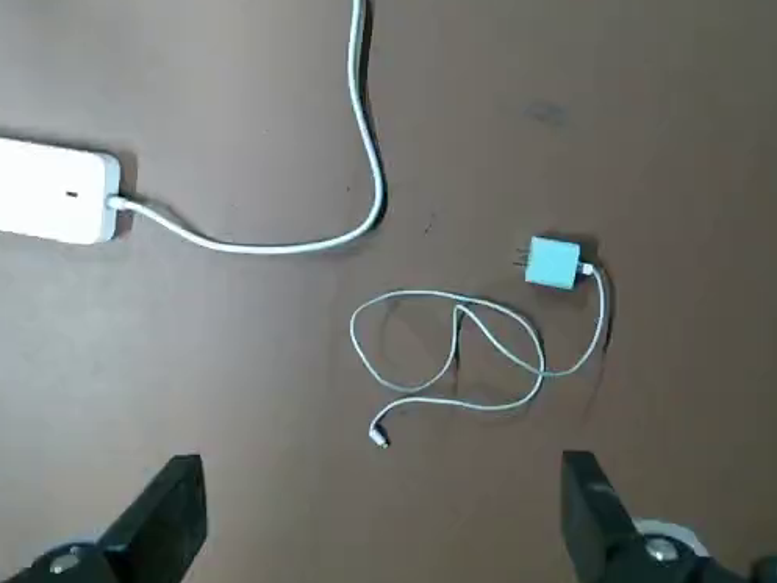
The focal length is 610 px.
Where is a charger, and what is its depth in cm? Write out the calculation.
Pixel: (554, 264)
Opposite edges: (528, 258), (581, 268)
Size in pixels = sqrt((581 - 528)^2 + (268 - 258)^2) = 54 px
Real size: about 5.0 cm
Depth = focal length * real size / size in pixels = 610 * 5.0 / 54 = 56.5 cm
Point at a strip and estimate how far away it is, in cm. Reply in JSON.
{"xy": [19, 186], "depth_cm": 57.3}
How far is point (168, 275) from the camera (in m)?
0.604
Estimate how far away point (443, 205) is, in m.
0.580
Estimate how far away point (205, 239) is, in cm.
59.2
